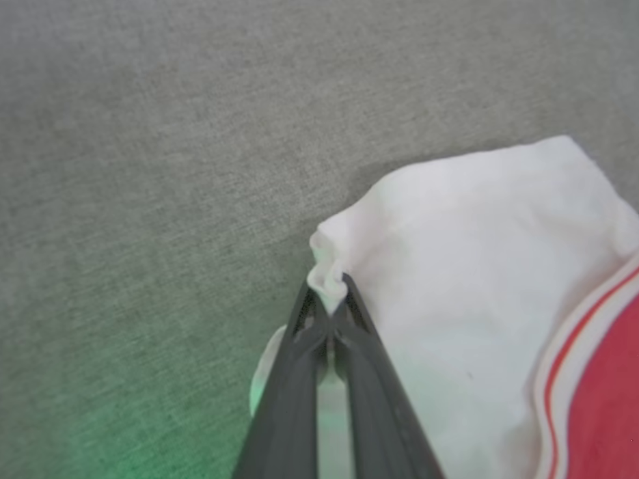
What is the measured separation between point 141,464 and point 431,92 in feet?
0.61

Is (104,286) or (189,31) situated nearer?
(104,286)

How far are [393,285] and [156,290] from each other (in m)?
0.08

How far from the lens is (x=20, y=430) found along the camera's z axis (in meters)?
0.10

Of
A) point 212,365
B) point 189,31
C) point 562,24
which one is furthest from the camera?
point 562,24

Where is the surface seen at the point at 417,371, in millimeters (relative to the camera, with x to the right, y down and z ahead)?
(34, 45, 115)

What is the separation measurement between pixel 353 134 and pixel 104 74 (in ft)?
0.34

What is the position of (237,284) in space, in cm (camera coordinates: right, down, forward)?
(-2.9, 1.6, 12.2)

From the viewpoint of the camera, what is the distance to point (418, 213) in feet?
0.41

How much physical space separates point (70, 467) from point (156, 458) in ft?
0.08

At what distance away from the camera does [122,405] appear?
107mm

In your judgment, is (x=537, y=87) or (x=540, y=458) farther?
(x=537, y=87)

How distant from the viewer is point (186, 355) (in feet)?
0.37

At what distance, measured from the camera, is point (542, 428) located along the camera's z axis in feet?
0.39

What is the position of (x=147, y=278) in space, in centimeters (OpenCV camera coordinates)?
(-5.9, 1.3, 11.7)

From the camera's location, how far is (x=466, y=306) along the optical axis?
12.2 centimetres

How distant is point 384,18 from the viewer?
0.552 ft

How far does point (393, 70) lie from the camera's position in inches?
6.27

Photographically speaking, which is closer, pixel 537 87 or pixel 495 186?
pixel 495 186

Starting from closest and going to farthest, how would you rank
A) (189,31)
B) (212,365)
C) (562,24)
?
(212,365) < (189,31) < (562,24)

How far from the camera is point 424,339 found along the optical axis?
0.384 ft

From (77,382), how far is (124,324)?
22 mm
